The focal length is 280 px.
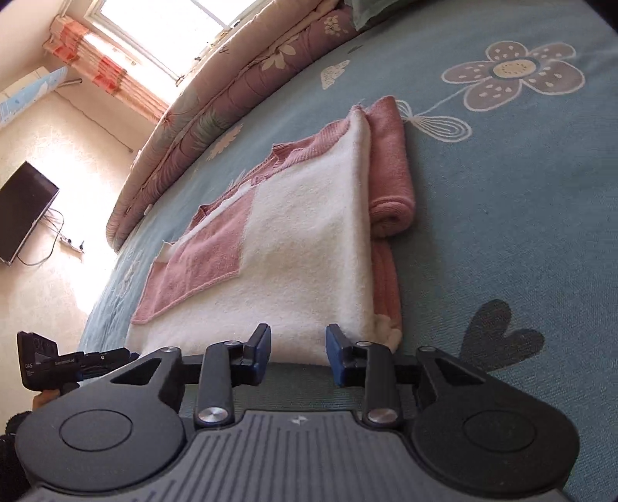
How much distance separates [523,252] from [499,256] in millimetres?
14

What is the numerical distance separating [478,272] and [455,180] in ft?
0.236

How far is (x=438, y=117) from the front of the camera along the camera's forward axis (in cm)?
20.7

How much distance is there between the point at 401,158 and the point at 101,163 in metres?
2.722

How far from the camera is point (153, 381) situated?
2.72 inches

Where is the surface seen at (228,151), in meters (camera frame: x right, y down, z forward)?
(-0.167, -0.274, 0.639)

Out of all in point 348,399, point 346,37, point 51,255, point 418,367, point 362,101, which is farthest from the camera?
point 51,255

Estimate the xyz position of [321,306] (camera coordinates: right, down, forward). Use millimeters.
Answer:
(13, 23, 159)

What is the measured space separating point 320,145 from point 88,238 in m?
2.208

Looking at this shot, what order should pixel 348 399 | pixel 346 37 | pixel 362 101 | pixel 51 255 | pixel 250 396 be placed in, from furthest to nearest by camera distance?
1. pixel 51 255
2. pixel 346 37
3. pixel 362 101
4. pixel 250 396
5. pixel 348 399

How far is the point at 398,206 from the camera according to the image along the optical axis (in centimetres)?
16.5

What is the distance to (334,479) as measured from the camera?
0.134 feet

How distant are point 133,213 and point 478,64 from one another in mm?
1420

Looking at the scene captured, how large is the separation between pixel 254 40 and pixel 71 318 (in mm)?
1948

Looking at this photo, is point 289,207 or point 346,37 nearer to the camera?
point 289,207

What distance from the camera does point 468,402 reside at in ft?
0.187

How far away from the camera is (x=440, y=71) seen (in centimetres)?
24.1

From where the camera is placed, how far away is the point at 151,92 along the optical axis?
1.982 meters

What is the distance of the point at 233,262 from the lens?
10.59 inches

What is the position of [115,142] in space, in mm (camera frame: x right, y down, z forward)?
(-1764, -1185, 2183)

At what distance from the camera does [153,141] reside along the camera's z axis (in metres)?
0.933

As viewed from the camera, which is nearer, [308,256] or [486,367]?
[486,367]

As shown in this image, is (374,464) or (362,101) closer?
(374,464)
